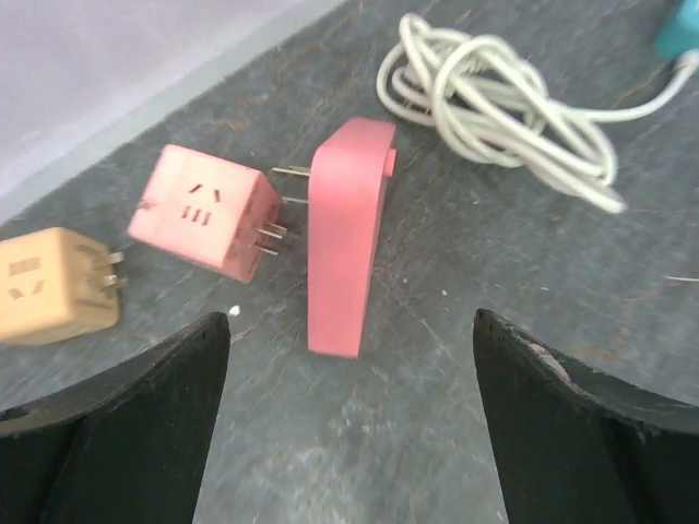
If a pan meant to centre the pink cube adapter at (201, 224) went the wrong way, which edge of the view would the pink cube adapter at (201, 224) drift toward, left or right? Left
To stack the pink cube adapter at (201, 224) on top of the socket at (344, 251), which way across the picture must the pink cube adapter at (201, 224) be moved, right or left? Right
